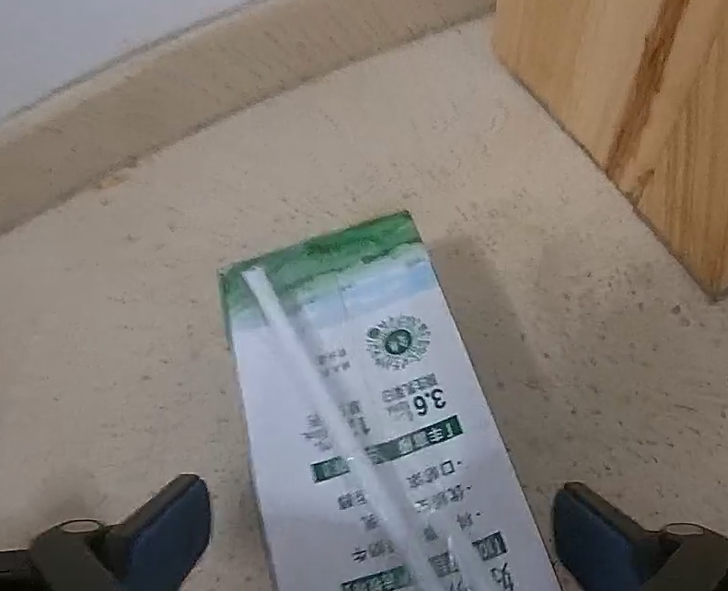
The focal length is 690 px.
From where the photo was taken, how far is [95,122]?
0.26 meters

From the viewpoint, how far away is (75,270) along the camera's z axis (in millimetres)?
246

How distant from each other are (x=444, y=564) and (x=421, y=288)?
0.07m

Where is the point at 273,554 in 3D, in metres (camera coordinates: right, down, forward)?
(-0.018, 0.052, 0.130)

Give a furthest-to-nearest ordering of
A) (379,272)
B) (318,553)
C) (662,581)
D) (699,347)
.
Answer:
(699,347)
(379,272)
(318,553)
(662,581)

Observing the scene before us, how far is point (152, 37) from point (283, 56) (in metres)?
0.06

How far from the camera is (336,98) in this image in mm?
287

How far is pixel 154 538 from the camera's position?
101mm

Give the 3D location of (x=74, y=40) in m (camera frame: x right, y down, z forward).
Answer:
(-0.116, -0.104, 0.246)

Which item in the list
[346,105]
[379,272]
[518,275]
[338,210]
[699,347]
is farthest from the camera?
[346,105]

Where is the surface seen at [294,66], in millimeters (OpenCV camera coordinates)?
(-31, -101, 291)

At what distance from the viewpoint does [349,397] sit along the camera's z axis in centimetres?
15.0

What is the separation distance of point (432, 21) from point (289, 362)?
0.21 metres

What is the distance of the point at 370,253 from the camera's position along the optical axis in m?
0.17

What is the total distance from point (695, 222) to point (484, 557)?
0.13m

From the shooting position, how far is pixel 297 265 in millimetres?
174

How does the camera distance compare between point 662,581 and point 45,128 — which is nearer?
point 662,581

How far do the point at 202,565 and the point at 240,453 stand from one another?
3.5 cm

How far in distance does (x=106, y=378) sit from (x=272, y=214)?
0.275ft

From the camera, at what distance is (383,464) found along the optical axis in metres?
0.14

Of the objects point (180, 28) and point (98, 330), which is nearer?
point (98, 330)

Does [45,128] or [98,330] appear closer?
[98,330]

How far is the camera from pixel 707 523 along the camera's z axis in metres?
0.16
